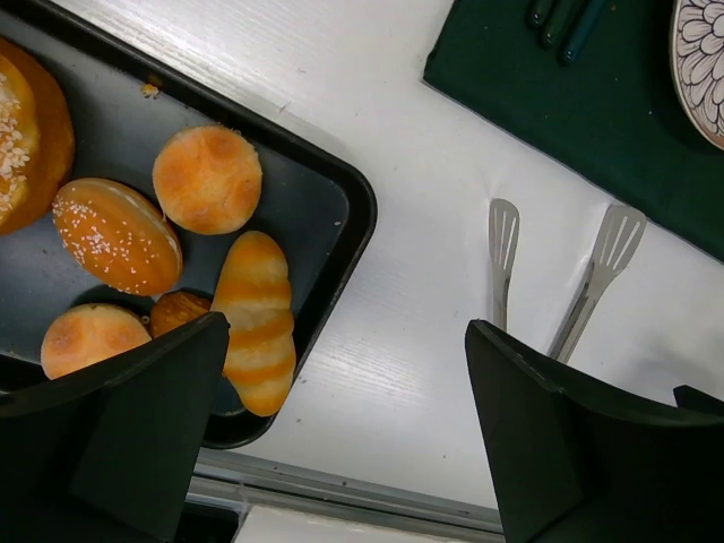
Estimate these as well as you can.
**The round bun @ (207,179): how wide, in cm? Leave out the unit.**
6.5

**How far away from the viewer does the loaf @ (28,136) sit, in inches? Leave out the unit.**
8.1

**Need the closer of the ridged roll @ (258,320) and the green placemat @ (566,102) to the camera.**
ridged roll

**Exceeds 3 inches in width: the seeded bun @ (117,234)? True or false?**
False

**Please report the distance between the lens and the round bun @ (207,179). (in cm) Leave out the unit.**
26.6

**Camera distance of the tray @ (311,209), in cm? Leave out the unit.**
32.5

